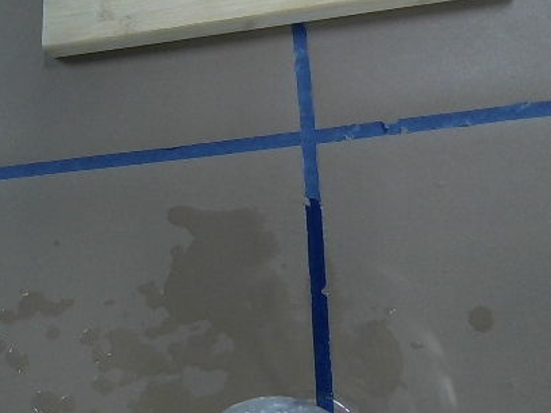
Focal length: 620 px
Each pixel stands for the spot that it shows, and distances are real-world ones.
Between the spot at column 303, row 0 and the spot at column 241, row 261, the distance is 18 centimeters.
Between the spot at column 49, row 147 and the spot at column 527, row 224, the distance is 33 centimeters.
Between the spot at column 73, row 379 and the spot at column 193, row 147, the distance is 18 centimeters.
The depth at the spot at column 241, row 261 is 41 centimeters.
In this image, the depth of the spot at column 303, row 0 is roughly 43 centimeters.
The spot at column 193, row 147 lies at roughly 43 centimeters from the camera.
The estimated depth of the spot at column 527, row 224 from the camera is 39 centimeters.
